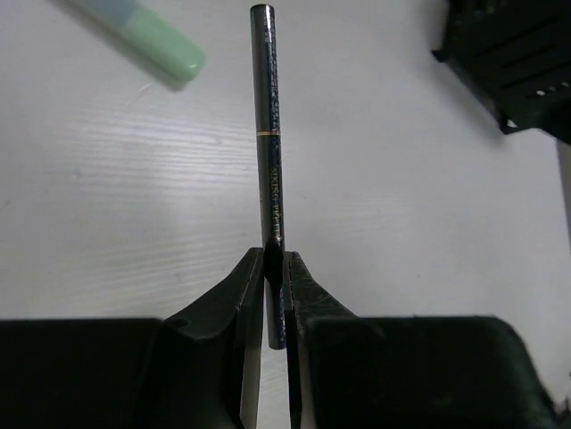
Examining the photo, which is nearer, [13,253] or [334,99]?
[13,253]

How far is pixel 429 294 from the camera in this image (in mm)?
356

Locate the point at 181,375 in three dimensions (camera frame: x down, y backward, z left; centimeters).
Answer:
(1.9, -4.1, 1.3)

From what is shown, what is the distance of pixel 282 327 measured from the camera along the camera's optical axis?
14.2 centimetres

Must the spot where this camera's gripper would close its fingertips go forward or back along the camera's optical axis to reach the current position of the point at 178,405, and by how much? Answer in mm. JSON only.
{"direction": "back", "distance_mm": 109}

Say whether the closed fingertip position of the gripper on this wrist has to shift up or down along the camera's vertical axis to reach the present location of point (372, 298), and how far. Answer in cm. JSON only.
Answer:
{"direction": "down", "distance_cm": 5.3}

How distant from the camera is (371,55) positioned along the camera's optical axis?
33.9 cm

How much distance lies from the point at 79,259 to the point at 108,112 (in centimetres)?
8.4

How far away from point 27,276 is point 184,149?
0.357ft

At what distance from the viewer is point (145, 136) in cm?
20.9

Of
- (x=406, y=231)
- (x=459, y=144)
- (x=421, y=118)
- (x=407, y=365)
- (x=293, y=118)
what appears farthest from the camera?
(x=459, y=144)

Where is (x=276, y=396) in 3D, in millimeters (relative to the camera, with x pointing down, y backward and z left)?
(124, -243, 8)

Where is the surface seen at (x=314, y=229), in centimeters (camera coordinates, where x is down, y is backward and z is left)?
(0.8, -27.7, -2.1)

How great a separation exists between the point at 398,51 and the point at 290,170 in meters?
0.203

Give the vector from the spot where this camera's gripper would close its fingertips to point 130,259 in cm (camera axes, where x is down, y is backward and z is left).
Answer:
(0.7, -4.8, 8.4)

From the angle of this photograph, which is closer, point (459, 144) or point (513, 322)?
point (459, 144)

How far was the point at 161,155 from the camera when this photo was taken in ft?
0.701

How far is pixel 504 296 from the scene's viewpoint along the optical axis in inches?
17.69

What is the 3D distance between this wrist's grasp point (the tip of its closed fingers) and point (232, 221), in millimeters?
94

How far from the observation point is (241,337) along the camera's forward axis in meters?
0.066

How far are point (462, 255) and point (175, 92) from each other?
34.8 centimetres

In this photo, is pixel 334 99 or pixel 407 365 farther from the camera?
pixel 334 99

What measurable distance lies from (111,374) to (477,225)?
18.35 inches

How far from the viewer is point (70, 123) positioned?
0.611 ft

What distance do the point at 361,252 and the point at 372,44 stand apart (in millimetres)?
205

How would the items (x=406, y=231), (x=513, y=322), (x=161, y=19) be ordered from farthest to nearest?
(x=513, y=322) → (x=406, y=231) → (x=161, y=19)

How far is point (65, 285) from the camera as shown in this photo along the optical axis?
0.179m
